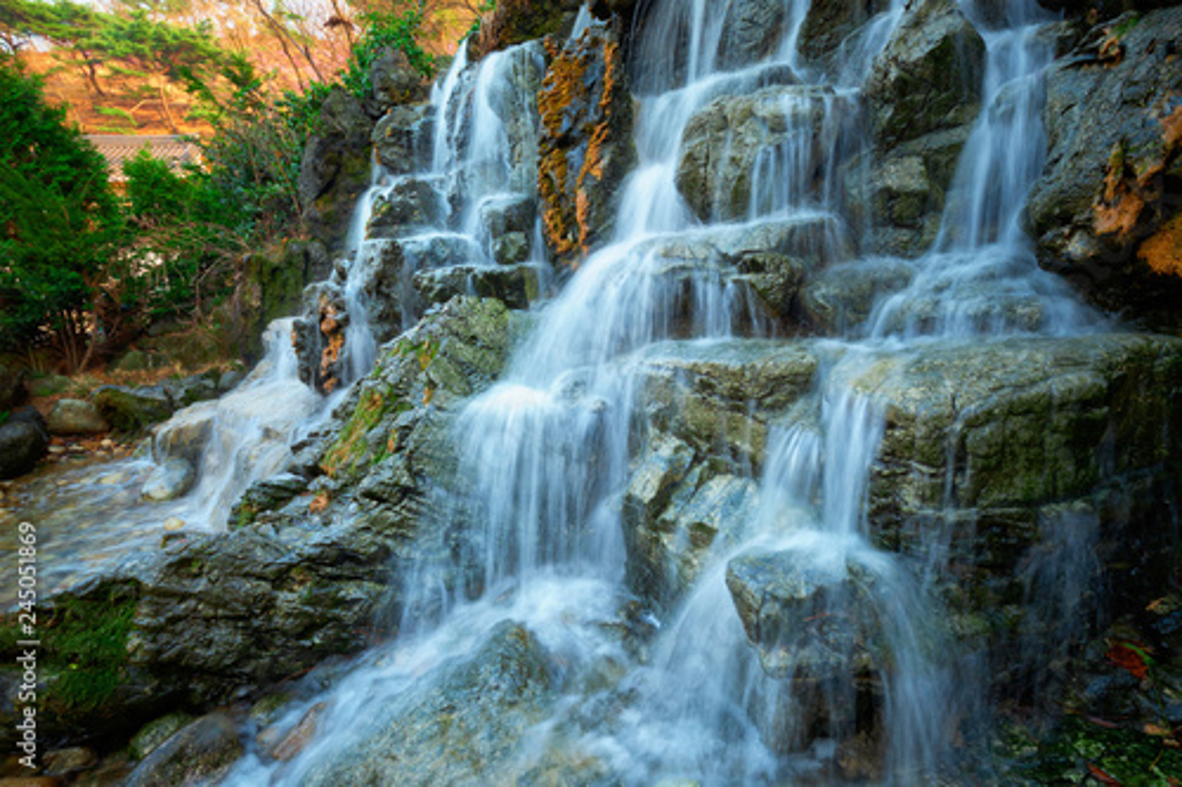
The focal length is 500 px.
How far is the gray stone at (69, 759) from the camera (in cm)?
324.2
